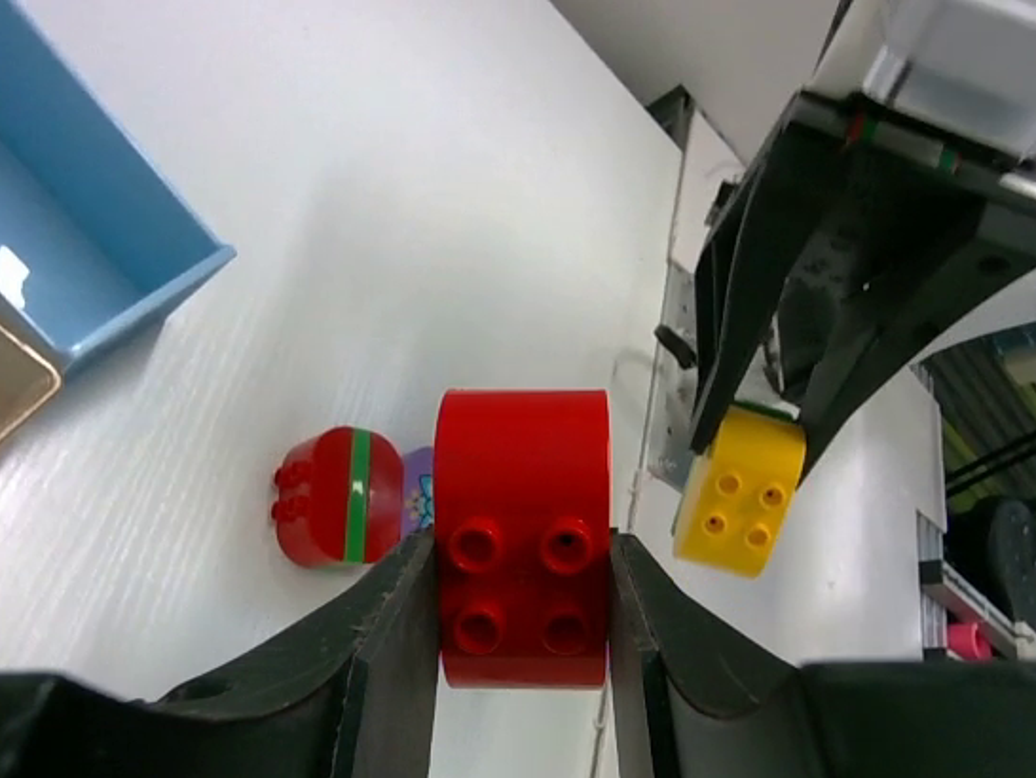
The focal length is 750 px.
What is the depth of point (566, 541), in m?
0.13
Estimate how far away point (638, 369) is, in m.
0.57
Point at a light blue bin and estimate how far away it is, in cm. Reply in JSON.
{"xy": [61, 213], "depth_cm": 30.3}
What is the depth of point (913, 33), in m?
0.15
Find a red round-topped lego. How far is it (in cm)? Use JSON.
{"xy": [520, 456], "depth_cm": 13.3}
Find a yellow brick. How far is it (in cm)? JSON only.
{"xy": [744, 482], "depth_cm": 26.5}
